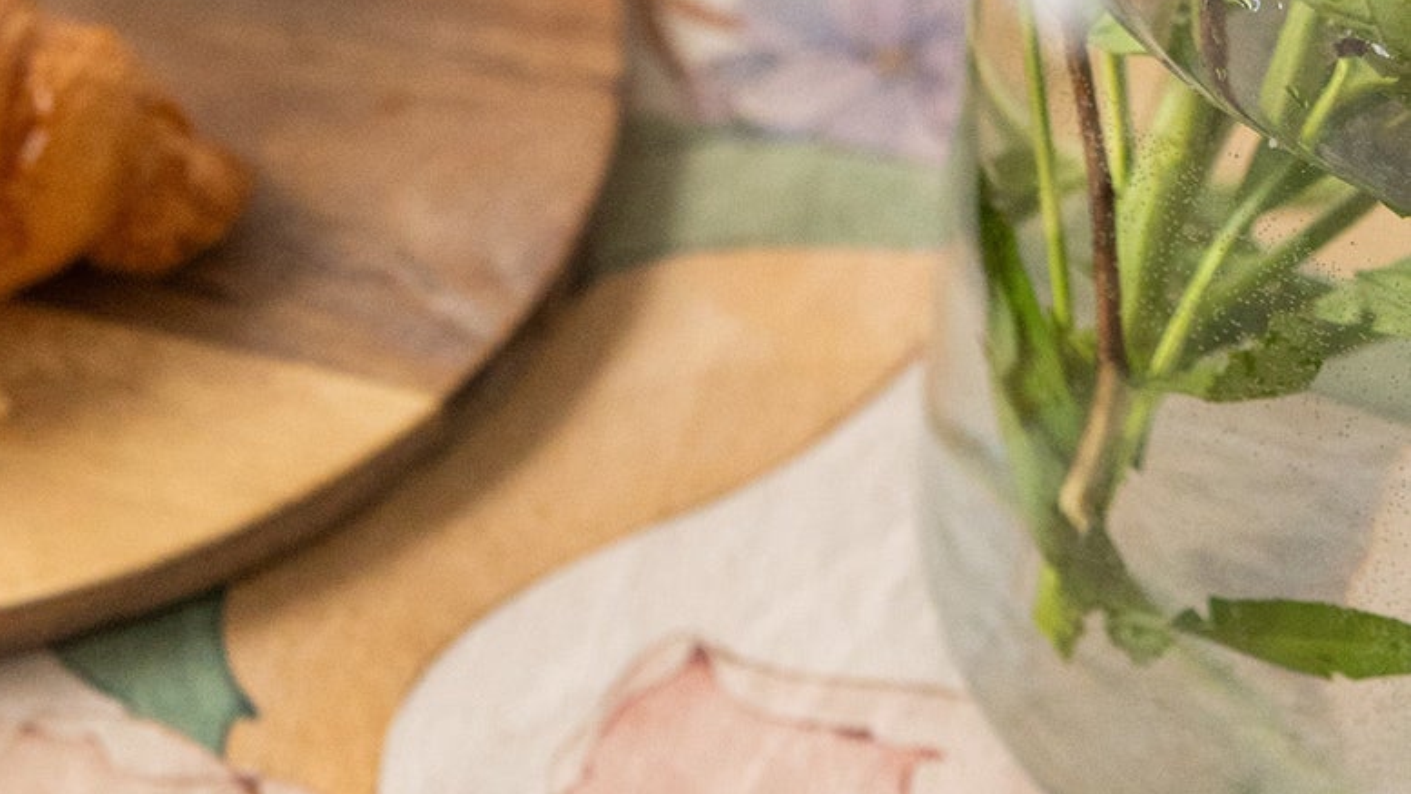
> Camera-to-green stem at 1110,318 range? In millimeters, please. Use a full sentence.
The depth at the green stem at 1110,318 is 540 millimeters.
